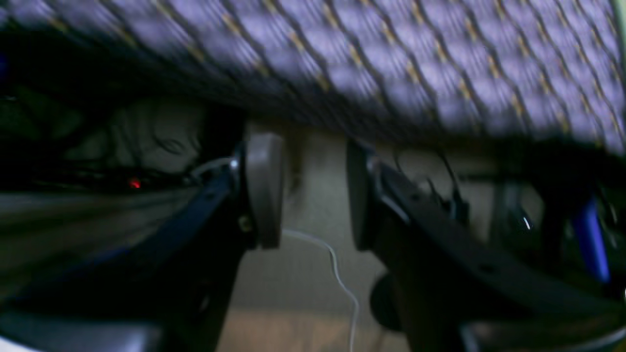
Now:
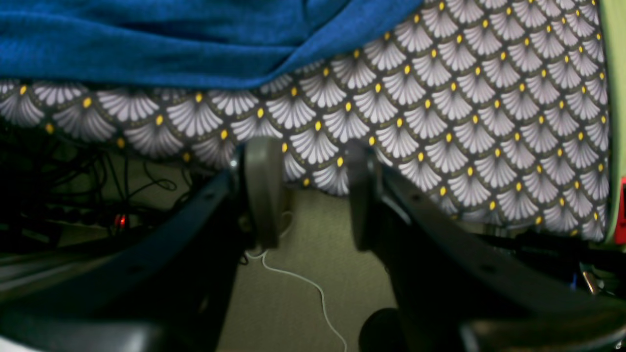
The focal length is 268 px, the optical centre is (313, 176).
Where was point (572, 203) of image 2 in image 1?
[595, 109]
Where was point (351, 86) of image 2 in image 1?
out of view
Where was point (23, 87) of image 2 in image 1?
out of view
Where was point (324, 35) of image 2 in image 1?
out of view
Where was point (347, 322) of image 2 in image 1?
[357, 280]
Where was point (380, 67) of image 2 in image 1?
out of view
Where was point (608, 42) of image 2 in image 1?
out of view
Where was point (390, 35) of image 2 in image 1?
out of view
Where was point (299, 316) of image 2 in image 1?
[310, 274]
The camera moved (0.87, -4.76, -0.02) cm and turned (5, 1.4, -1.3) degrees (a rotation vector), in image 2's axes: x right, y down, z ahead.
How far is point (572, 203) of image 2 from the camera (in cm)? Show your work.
Same point in image 1: (595, 109)
Lens distortion: small
With the camera's turn undone = (595, 109) rotated by (-5, -1.4, 1.3) degrees = (578, 141)
Parallax in y = 141 - 203 = -62 px
Pixels from centre = 141 - 176 = -35 px
Depth = (focal length * move down - pixels from centre * move ahead) / parallax = (268 * (-4.76) - (-35) * (-0.02)) / (-62) = (-1275.68 - 0.7) / (-62) = -1276.38 / (-62) = 20.6 cm
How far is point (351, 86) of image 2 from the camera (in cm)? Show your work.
Same point in image 1: out of view, so can't triangulate
Depth by eye ~ 19.0 cm
